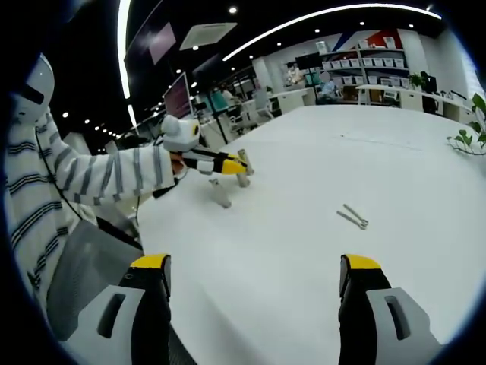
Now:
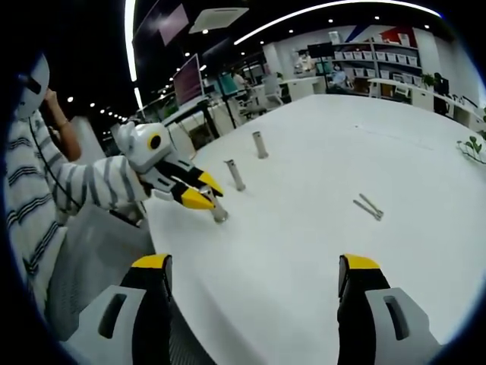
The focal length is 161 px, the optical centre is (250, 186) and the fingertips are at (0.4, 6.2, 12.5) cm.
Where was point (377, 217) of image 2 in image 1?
[362, 226]
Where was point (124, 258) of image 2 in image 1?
[117, 273]
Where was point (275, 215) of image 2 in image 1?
[261, 230]
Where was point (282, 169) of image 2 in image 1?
[269, 185]
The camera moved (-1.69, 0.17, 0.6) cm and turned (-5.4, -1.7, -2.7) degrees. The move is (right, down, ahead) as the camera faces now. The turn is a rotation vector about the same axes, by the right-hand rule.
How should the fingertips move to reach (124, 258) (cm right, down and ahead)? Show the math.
In image 1: (117, 273)
Lens distortion: too large to triangulate
Depth ≈ 19.5 cm
Right of the camera ≈ -21.8 cm
Down from the camera ≈ 12.5 cm
From the fingertips = (right, down, depth) - fingertips = (-21.8, 12.5, 19.5) - (0.4, 6.2, 12.5) = (-22.2, 6.3, 7.0) cm
Between the fingers? no
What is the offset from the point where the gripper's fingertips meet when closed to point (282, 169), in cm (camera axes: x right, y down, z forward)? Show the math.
In image 1: (269, 185)
Lens distortion: small
Corrected for the turn = (269, 185) rotated by (5.4, 1.7, 2.7) degrees = (274, 171)
Disparity in x = 274 - 282 = -8 px, too small to triangulate
Depth ≈ 32.6 cm
Right of the camera ≈ 6.6 cm
Down from the camera ≈ -3.3 cm
From the fingertips = (right, down, depth) - fingertips = (6.6, -3.3, 32.6) - (0.4, 6.2, 12.5) = (6.2, -9.5, 20.1) cm
Between the fingers? no
